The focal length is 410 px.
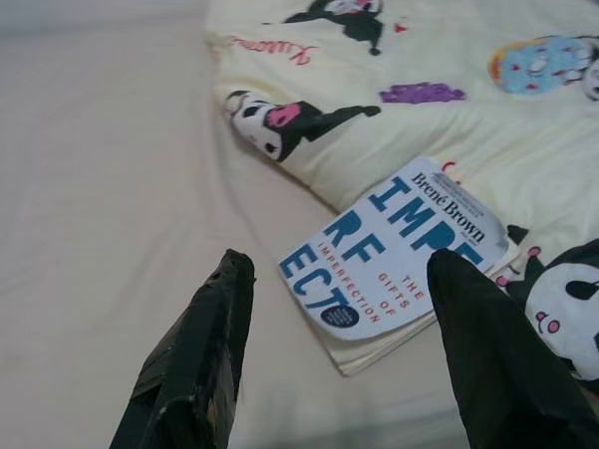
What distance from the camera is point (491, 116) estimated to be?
44.1cm

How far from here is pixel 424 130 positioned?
435mm

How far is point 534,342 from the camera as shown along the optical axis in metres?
0.069

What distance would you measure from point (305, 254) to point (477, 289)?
0.354 metres

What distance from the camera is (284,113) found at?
0.481 m

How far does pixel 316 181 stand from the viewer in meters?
0.482

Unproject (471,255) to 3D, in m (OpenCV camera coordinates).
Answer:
(0.153, 0.028, 0.364)

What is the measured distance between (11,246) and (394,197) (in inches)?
17.88

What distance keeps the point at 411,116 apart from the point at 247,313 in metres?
0.387

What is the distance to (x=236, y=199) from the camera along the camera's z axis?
1.688ft

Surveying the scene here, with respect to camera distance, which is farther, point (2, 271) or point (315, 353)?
point (2, 271)

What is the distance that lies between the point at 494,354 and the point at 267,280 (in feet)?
1.231

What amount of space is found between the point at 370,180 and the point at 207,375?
393 mm

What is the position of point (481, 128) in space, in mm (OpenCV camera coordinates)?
(194, -102, 436)

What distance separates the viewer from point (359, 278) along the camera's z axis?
1.303 feet

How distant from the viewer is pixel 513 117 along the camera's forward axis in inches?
17.36

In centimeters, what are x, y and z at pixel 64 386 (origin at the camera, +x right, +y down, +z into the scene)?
(-22.3, 15.4, 38.3)

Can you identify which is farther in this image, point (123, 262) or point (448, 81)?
point (448, 81)

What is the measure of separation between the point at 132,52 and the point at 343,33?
412mm

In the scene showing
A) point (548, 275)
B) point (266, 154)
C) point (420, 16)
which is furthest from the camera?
point (420, 16)

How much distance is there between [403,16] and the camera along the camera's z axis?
69.7 cm

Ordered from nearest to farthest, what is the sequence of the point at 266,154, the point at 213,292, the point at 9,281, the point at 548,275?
the point at 213,292 → the point at 548,275 → the point at 9,281 → the point at 266,154

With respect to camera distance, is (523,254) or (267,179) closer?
(523,254)
